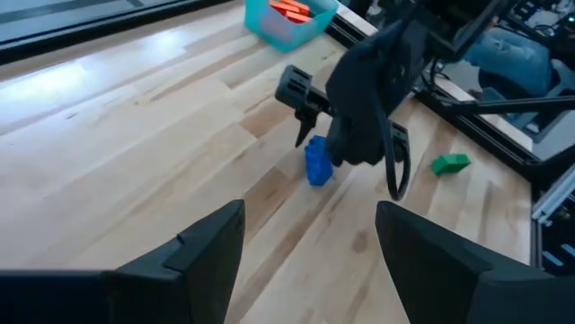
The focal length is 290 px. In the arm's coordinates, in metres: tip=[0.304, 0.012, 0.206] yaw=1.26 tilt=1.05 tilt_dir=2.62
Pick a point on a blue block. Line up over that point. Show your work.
Blue block: pixel (318, 165)
Spot straight below the gripper: (222, 321)
Error right in the image: about 0.096 m
Error up in the image: about 0.186 m
Image right, in the arm's axes = (cos(yaw), sin(yaw)) = (cos(1.26), sin(1.26)) = (0.306, 0.952)
Image up, in the arm's axes = (-sin(yaw), cos(yaw)) = (-0.952, 0.306)
Move = error right * image right + error up * image up = 0.096 * (0.306, 0.952) + 0.186 * (-0.952, 0.306) = (-0.148, 0.148) m
Target = tip + move = (0.304, 0.012) + (-0.148, 0.148) = (0.156, 0.160) m
Length of the move = sqrt((-0.148)^2 + 0.148^2) = 0.209 m
Lined up already (within 0.02 m)? 0.209 >= 0.02, so no
